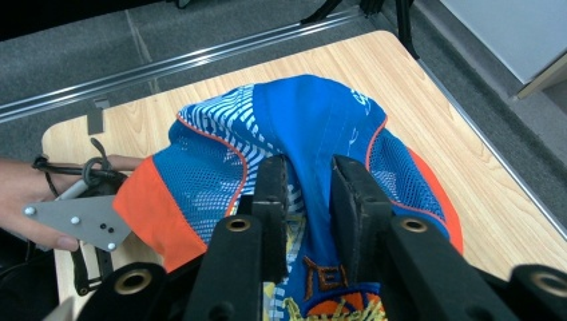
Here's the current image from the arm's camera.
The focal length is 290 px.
### How much deeper does the spot at pixel (397, 74) sit in the image than the spot at pixel (14, 183) (cm)?
~22.9 cm

### the camera and the spot at pixel (96, 266) more than 60 cm apart? True or false?
false

### Is the spot at pixel (474, 64) in front of the spot at pixel (411, 90), as seen from the camera? True or false?
false

### Estimate how far from the lens the spot at pixel (62, 289) is. Measure in cm.
~32.6 cm

### What's the as-the-crow-flies distance from the spot at pixel (474, 64) to the spot at pixel (397, 74) (cm)?
~113.4 cm

### Along the viewing direction, how far away is the spot at pixel (123, 262) (cm)?
~33.7 cm

